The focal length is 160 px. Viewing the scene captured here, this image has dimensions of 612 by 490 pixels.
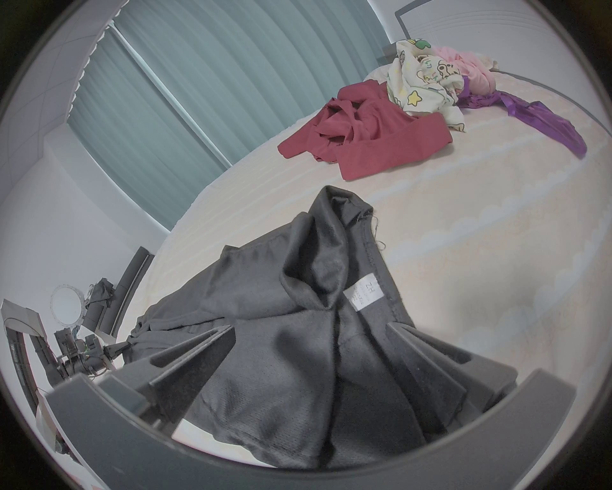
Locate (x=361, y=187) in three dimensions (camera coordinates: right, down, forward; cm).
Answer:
(6.7, -6.9, 18.7)

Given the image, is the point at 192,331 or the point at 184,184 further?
the point at 184,184

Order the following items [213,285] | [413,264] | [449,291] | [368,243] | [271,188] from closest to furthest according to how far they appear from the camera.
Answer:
[449,291], [413,264], [368,243], [213,285], [271,188]

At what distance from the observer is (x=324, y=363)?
0.286ft

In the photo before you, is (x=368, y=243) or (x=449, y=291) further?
(x=368, y=243)

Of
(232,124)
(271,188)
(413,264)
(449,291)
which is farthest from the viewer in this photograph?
(232,124)

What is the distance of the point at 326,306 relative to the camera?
0.332ft

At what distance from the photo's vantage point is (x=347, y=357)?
86 mm

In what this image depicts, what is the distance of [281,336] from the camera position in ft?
0.376

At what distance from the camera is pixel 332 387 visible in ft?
0.249

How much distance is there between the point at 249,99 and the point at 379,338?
5.514 feet

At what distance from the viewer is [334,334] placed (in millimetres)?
98

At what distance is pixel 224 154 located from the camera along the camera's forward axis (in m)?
1.402

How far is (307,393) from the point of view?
0.258 feet

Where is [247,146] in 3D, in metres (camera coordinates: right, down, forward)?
(-0.539, -0.927, 1.361)

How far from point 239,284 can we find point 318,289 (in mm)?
96

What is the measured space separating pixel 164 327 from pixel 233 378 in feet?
0.681

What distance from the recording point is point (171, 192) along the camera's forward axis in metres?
1.687

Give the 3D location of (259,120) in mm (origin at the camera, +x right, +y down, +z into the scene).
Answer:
(-394, -1081, 1200)

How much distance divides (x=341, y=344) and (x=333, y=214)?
105 millimetres

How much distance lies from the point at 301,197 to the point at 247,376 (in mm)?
226

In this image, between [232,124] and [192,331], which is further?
[232,124]

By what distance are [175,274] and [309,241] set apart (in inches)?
16.69
